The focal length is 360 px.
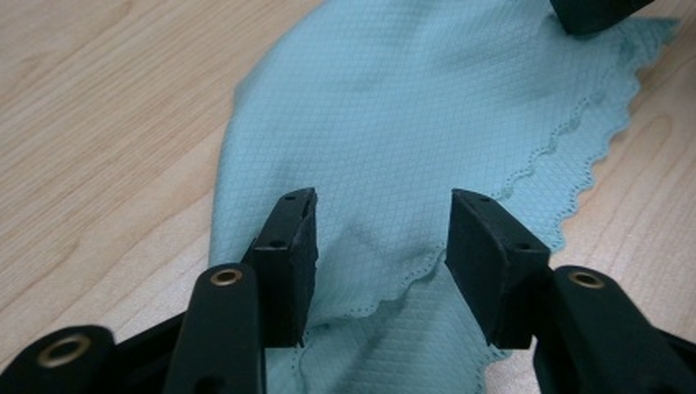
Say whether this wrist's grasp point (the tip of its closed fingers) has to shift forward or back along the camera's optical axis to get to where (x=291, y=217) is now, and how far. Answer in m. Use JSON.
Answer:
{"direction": "back", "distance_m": 0.032}

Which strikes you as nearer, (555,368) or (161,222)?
(555,368)

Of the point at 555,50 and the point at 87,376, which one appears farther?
the point at 555,50

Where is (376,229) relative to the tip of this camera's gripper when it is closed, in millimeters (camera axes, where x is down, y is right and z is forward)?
(3, 0, 8)

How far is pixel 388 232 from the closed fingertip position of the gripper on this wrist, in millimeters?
9

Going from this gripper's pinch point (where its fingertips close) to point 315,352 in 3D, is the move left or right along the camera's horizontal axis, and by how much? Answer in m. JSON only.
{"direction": "left", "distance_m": 0.019}

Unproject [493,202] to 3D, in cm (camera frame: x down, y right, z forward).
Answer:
(0.1, 3.5, 8.6)

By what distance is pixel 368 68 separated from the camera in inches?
5.69

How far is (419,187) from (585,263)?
5.9cm

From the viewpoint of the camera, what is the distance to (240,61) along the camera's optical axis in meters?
0.158

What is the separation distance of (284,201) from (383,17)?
9.8 centimetres

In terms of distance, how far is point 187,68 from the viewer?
0.157 m

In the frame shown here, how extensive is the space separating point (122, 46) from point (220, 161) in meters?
0.095

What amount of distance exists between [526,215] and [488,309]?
6.1 cm

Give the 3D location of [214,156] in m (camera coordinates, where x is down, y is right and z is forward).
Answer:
(-0.016, -0.051, 0.136)

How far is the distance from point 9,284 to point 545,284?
0.155 meters

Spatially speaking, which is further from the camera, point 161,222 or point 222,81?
point 222,81

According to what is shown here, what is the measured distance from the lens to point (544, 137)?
0.450 ft

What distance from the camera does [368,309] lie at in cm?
11.0

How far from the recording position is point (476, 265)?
0.079 m

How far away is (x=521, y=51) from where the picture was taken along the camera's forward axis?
0.481ft

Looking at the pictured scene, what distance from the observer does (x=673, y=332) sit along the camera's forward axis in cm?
10.6

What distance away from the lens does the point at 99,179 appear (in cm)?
13.2

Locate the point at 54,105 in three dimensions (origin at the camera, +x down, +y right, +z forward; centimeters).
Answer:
(-3.8, -12.3, 14.8)

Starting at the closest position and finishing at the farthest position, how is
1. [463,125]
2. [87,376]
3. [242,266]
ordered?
[87,376] → [242,266] → [463,125]

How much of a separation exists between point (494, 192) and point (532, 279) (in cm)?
6.4

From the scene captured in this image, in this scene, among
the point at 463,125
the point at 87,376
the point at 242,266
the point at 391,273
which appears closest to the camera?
the point at 87,376
